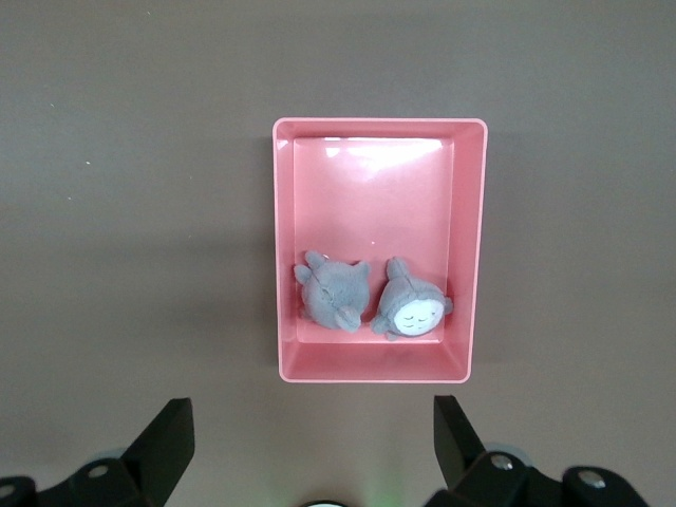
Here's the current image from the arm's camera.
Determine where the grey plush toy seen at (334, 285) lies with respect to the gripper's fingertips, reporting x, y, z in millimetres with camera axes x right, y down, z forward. [3, -20, 365]
